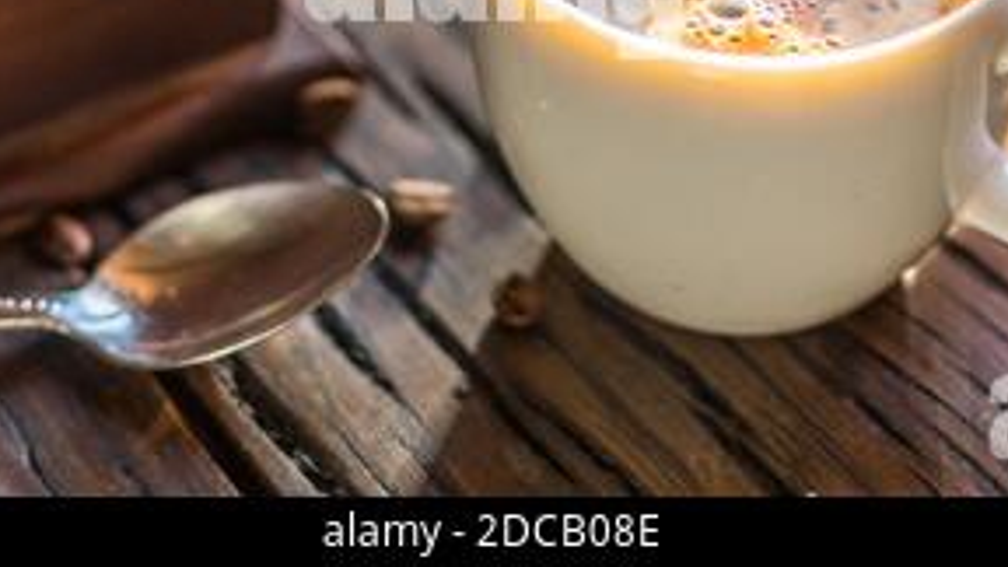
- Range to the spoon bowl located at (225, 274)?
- 58.8 centimetres
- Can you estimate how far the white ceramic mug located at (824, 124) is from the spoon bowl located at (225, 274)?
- 9.6 centimetres
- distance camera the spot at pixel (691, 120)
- 54.8 centimetres
